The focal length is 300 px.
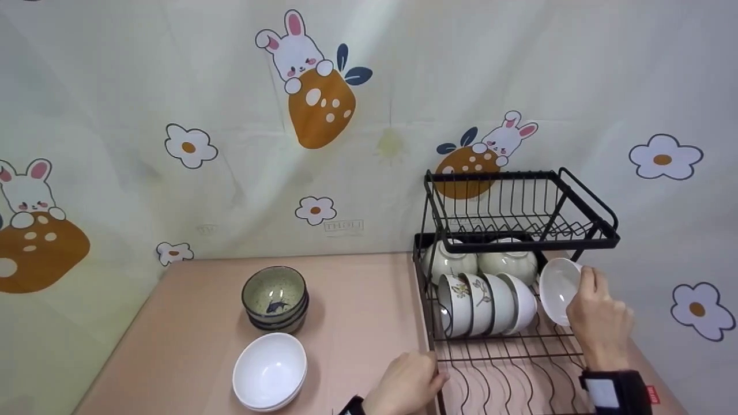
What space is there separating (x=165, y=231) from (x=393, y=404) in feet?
2.02

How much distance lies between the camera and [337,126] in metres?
0.50

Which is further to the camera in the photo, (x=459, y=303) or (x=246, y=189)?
(x=246, y=189)

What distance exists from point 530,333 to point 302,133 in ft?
1.88

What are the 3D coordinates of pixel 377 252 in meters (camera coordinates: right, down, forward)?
(0.010, 0.118, 0.764)

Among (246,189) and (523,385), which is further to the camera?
(246,189)

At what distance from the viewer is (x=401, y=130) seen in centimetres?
54.0

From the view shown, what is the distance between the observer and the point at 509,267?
0.64 m

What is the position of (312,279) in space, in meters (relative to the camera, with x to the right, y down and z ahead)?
(-0.143, 0.171, 0.703)

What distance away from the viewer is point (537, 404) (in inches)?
19.35

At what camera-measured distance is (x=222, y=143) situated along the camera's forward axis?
543 mm

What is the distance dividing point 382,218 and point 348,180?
0.429 ft

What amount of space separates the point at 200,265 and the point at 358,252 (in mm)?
391

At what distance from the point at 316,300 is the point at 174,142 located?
1.346 feet

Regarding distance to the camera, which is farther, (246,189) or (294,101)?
(246,189)

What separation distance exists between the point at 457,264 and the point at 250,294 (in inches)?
16.45

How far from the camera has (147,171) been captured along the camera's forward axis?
0.57 metres

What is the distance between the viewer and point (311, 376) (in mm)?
536

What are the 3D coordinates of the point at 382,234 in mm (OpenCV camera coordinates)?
(21, 69, 719)

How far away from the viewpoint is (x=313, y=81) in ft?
1.56

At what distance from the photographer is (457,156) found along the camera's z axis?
1.937 feet
